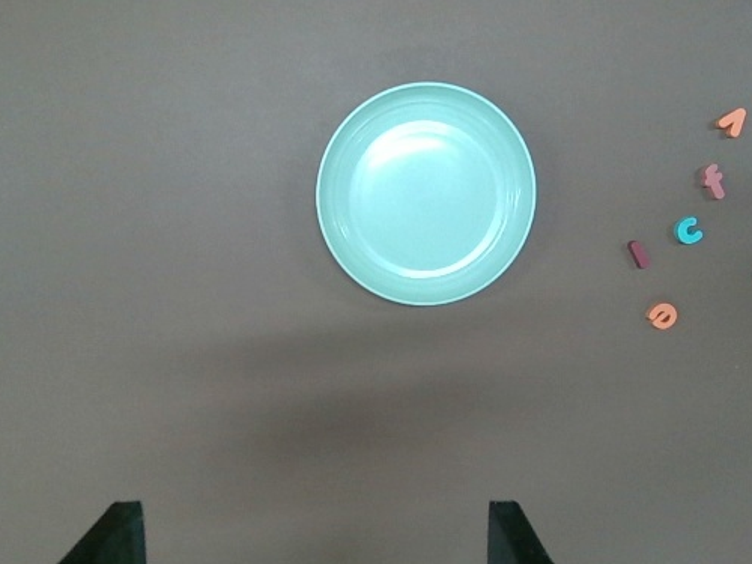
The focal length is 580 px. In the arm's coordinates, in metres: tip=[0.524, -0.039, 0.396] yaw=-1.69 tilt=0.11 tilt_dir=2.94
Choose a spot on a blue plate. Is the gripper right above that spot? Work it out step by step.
Blue plate: pixel (426, 181)
Spot straight below the gripper: (347, 278)
Gap right in the image ≈ 0.074 m
Gap up in the image ≈ 0.089 m
Image right, in the arm's axes = (cos(yaw), sin(yaw)) = (cos(-1.69), sin(-1.69)) = (-0.119, -0.993)
Image up, in the arm's axes = (-sin(yaw), cos(yaw)) = (0.993, -0.119)
Move = gap right × image right + gap up × image up = 0.074 × (-0.119, -0.993) + 0.089 × (0.993, -0.119) = (0.080, -0.084) m
New position = tip + move = (0.524, -0.039) + (0.080, -0.084) = (0.604, -0.123) m
Distance to move = √(0.080² + (-0.084)²) = 0.116 m
Lined up (within 0.02 m)? 0.116 ≥ 0.02, so no
